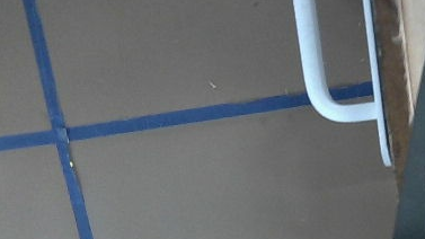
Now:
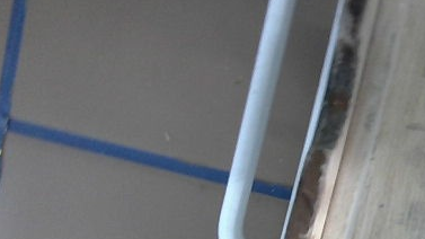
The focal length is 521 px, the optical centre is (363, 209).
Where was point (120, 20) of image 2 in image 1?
out of view
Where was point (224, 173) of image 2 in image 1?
[279, 95]
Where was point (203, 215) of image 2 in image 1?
[274, 146]
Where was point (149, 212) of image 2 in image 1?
[224, 163]
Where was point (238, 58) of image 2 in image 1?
out of view
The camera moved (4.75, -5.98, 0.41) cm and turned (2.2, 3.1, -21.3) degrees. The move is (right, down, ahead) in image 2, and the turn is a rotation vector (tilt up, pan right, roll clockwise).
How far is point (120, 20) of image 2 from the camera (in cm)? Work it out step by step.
In image 1: out of view, so can't triangulate
Estimated depth: about 36.4 cm
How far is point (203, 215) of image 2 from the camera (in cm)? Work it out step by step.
In image 1: (274, 146)
Lens distortion: small
Corrected for the turn = (274, 146) rotated by (-2.2, -3.1, 21.3) degrees = (271, 132)
Shift in y = 132 - 215 = -83 px
Pixels from centre = 132 - 209 = -77 px
Depth = (focal length * move down - pixels from centre * move ahead) / shift = (521 * (-5.98) - (-77) * 0.41) / (-83) = (-3115.58 - (-31.57)) / (-83) = -3084.01 / (-83) = 37.2 cm
